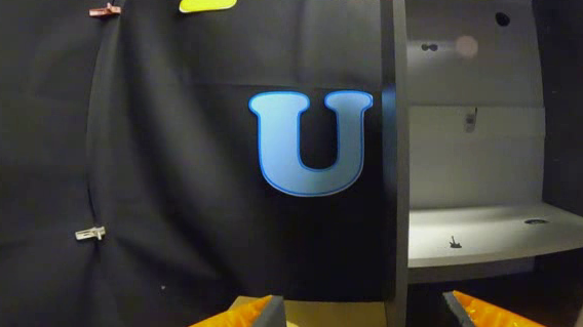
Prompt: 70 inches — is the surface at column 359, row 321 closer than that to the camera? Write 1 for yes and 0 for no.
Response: 1

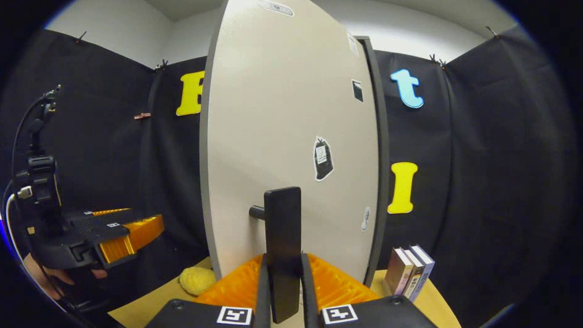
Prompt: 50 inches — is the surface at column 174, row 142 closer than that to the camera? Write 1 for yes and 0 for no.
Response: 1

